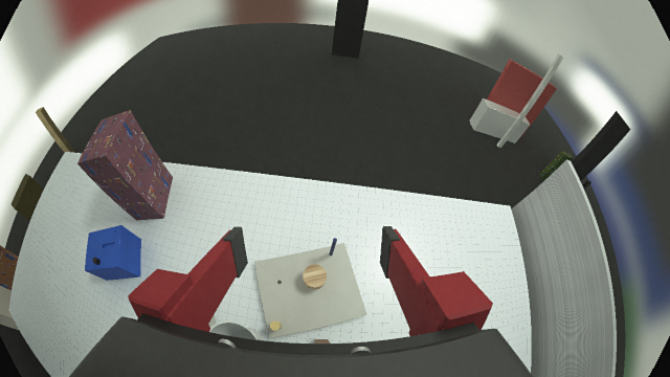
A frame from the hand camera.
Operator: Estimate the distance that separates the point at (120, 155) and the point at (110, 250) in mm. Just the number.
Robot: 166
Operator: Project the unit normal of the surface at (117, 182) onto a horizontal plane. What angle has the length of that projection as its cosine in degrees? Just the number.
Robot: 0
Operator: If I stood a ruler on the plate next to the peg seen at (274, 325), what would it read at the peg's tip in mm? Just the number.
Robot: 28
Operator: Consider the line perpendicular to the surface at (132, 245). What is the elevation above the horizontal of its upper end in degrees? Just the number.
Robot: 0
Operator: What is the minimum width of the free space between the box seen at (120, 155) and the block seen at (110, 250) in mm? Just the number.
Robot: 42
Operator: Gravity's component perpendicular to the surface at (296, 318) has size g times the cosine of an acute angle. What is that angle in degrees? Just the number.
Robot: 0
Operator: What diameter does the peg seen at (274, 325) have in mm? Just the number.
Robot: 13
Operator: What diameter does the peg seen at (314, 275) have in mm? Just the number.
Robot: 34
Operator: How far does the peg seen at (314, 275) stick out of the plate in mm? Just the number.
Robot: 26
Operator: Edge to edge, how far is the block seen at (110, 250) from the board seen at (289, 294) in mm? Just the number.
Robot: 237
